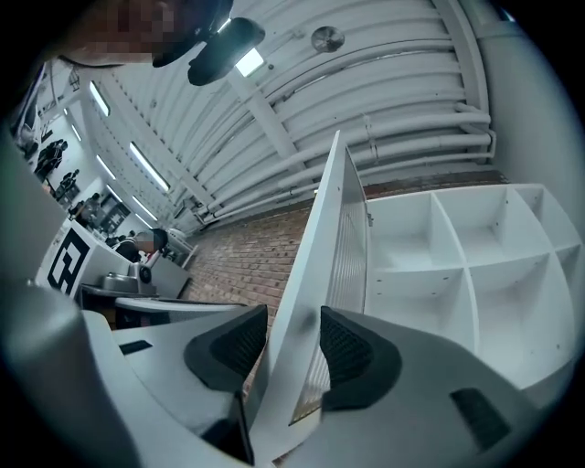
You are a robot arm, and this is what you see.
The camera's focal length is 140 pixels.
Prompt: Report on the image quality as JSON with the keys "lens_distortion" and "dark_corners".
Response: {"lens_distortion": "strong fisheye curve", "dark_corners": true}

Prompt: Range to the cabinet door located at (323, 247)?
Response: ~14 cm

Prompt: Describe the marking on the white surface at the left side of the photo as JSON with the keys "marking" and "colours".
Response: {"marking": "blocky square pattern like a fiducial marker", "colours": ["black", "white"]}

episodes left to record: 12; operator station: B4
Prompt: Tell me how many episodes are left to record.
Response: 12 episodes

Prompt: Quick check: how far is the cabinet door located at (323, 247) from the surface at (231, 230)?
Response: ~208 cm

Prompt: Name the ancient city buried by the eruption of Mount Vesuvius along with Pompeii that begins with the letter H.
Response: Herculaneum

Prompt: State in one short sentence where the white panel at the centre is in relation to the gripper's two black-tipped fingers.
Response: The white panel is between the gripper's two black-tipped fingers.

